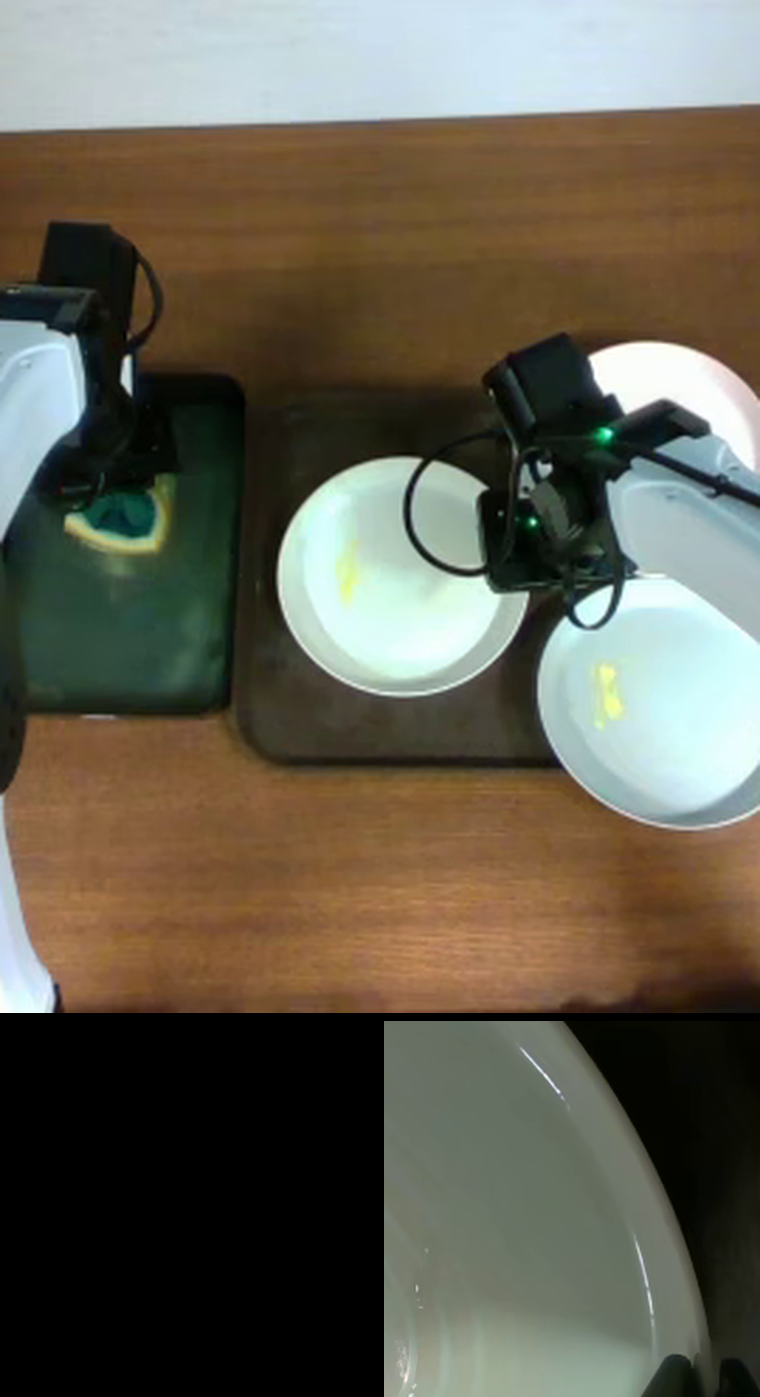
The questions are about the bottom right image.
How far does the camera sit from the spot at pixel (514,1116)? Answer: 4.1 inches
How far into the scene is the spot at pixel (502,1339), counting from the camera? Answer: 4.7 inches
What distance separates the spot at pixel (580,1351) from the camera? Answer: 4.5 inches
